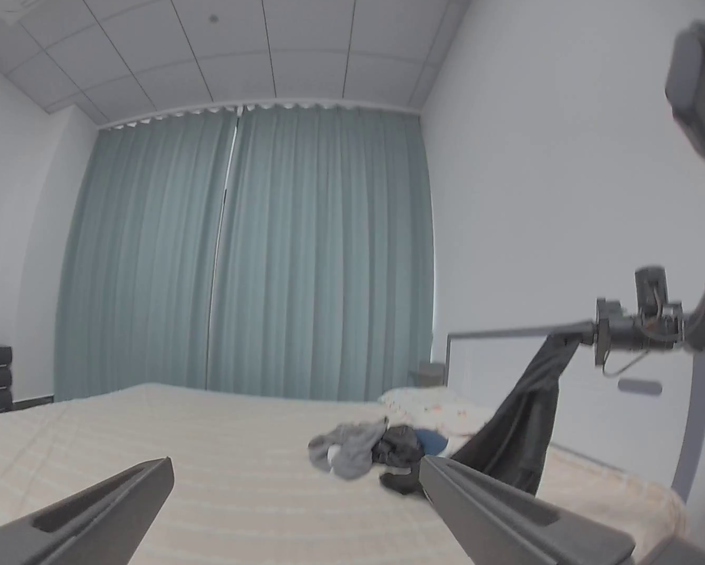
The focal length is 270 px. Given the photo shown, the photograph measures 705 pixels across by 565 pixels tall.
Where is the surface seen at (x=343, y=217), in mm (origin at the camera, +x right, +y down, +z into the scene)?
(-62, -513, 2167)

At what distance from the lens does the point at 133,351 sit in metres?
1.659

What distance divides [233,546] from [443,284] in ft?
6.450

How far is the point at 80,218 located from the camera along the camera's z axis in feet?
5.907

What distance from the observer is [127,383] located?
159.2 centimetres

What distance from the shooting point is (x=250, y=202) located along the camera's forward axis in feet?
6.803

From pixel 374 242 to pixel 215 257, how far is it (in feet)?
4.050

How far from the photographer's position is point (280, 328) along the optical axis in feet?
6.247

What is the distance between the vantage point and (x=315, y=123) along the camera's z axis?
7.644 ft

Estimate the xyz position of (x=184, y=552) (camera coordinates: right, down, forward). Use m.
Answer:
(-0.241, 0.414, 0.236)

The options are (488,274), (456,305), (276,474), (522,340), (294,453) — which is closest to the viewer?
(276,474)

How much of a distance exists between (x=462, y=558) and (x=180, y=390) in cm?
161.0

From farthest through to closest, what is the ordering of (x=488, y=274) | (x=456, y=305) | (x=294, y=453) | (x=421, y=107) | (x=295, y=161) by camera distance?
(x=421, y=107) > (x=295, y=161) > (x=456, y=305) > (x=488, y=274) > (x=294, y=453)

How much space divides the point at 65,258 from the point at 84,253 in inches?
9.83

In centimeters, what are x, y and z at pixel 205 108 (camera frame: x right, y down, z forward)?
(-131.5, -175.7, 221.0)

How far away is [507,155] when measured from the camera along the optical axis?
131.4 cm

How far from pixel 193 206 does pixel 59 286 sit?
60.64 inches

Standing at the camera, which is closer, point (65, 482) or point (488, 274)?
point (65, 482)

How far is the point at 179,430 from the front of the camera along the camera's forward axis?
28.52 inches

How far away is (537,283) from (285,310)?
154.6cm

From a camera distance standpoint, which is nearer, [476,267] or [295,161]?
[476,267]

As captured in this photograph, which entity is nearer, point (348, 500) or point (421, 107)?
point (348, 500)

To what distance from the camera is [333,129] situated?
2.344 m
